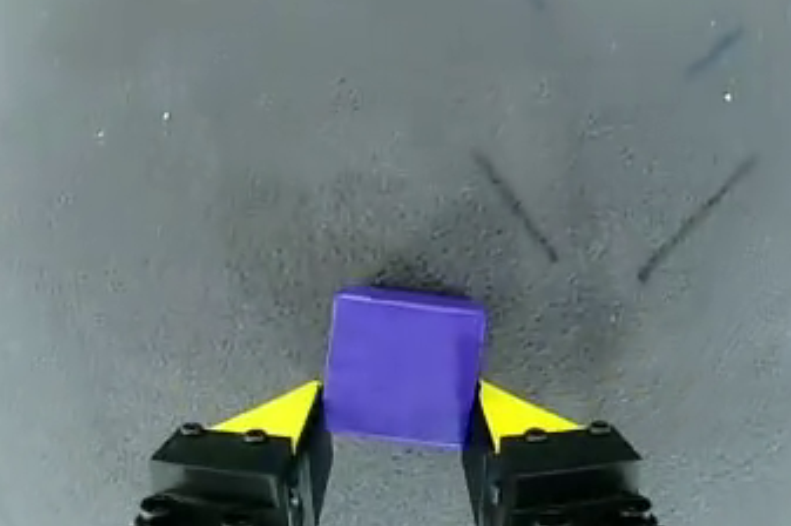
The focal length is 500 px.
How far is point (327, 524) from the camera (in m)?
0.114
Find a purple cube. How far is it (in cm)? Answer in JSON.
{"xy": [404, 362], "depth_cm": 9.2}
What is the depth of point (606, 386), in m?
0.117
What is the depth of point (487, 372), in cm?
12.0
